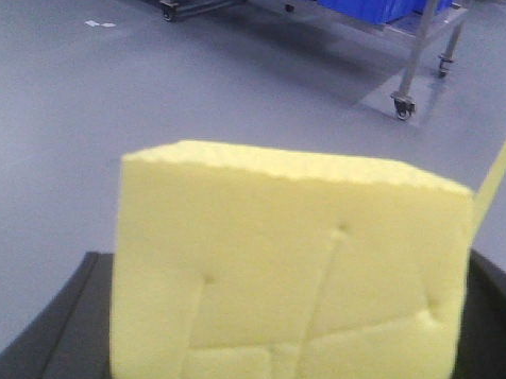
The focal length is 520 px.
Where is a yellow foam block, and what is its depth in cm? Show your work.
Pixel: (290, 266)
Opposite edges: (112, 274), (464, 301)
Span in pixels = sqrt((464 - 112)^2 + (301 - 274)^2) = 353 px
Actual span ≈ 5.8 cm
Distance = focal length * actual span / span in pixels = 520 * 5.8 / 353 = 8.5 cm
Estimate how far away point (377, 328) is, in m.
0.085
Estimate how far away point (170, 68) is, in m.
2.461
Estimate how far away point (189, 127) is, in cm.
205.3
